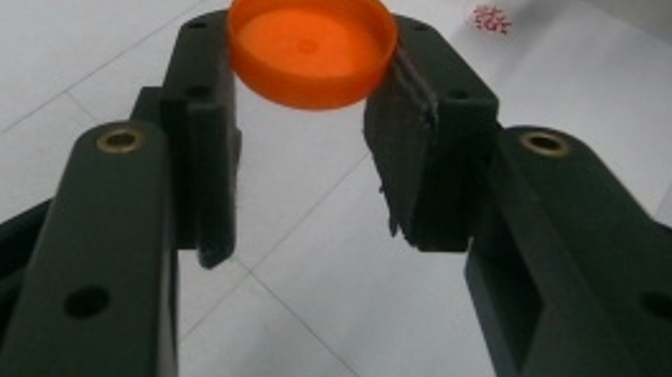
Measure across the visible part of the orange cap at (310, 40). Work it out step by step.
Physical size ≈ 3.1 cm
Edge pixels: (230, 40), (395, 40)
Size in the image = 395 − 230 = 165 px
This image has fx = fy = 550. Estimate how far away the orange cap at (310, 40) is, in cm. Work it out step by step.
Depth = focal length × physical size / size in the image = 550 × 3.1 / 165 = 10.3 cm
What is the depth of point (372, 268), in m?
0.160
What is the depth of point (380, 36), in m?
0.108
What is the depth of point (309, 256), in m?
0.162
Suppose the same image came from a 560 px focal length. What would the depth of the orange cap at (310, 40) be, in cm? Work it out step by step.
Depth = focal length × physical size / size in the image = 560 × 3.1 / 165 = 10.5 cm
